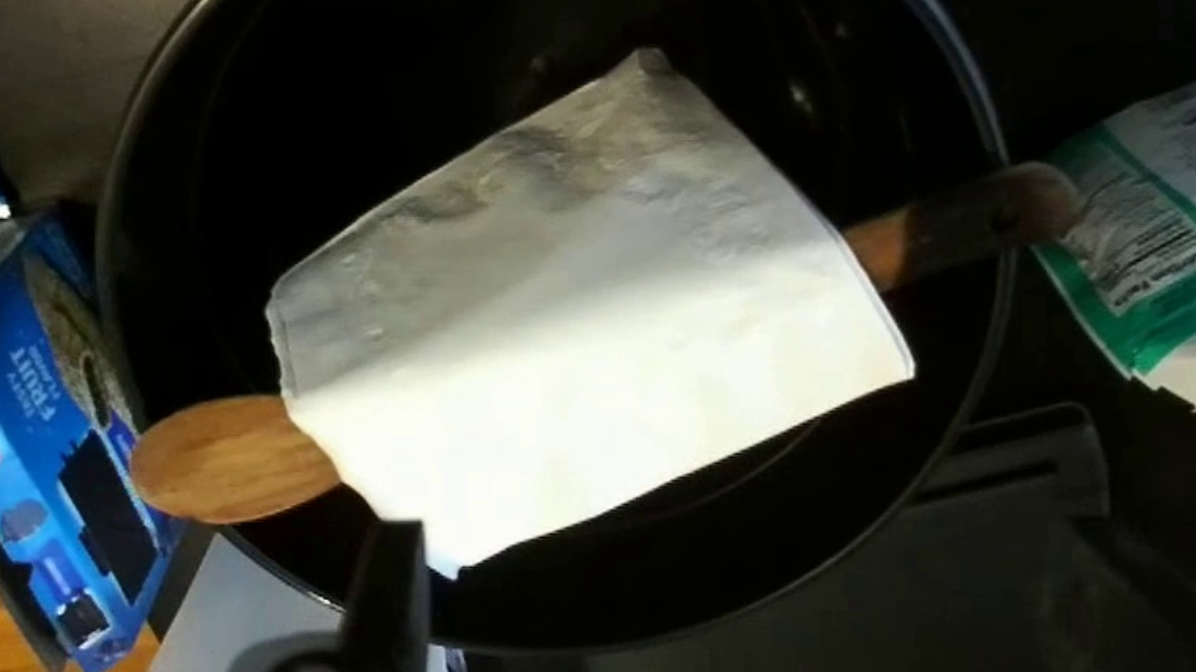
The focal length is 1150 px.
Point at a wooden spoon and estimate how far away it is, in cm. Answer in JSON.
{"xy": [233, 460], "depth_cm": 36.9}
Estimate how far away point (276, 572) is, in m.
0.42
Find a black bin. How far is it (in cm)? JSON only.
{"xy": [265, 118], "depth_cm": 41.3}
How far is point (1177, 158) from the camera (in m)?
0.55
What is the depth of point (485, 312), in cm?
33.9
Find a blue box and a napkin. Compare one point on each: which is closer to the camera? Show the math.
Blue box: pixel (18, 450), depth ≈ 54.7 cm
Napkin: pixel (589, 323), depth ≈ 32.6 cm
Compare the depths: 32.6 < 54.7
Closer: napkin
